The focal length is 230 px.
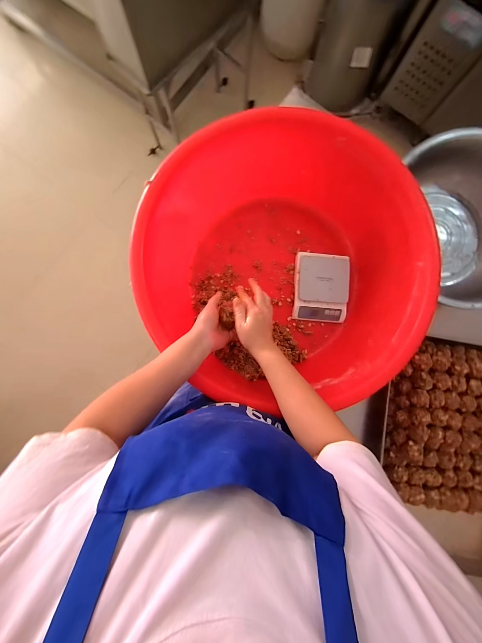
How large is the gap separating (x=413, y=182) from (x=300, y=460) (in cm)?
60.2

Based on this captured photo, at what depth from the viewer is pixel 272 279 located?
0.66m

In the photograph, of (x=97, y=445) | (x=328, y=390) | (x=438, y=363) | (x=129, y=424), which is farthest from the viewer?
(x=438, y=363)

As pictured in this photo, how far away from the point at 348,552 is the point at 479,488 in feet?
2.43

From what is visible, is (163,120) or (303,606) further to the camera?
(163,120)

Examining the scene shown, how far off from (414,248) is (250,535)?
613 mm

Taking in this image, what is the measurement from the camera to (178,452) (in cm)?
23.3

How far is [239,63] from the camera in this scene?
159.0 centimetres

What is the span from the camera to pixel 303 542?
18.7cm

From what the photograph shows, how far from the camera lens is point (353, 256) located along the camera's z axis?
653 mm

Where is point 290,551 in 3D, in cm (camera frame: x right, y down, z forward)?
(3.8, 17.8, 18.0)

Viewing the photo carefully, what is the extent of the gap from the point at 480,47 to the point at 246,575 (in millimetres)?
2103

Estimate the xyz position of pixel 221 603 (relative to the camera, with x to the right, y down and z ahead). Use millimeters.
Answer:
(-12, 180, 148)

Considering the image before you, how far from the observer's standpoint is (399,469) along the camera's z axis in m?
0.60

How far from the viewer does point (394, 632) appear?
0.15 metres

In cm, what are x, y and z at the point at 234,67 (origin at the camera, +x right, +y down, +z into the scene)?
(-4.6, -174.2, 159.8)

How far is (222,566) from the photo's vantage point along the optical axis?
16.4cm

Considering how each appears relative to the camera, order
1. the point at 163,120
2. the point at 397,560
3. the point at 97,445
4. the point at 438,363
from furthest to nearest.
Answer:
the point at 163,120 > the point at 438,363 > the point at 97,445 > the point at 397,560

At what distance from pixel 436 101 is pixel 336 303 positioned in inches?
63.94

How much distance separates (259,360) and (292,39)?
7.798ft

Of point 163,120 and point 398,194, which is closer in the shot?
point 398,194

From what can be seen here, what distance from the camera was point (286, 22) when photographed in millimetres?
1561

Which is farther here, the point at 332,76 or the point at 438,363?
the point at 332,76
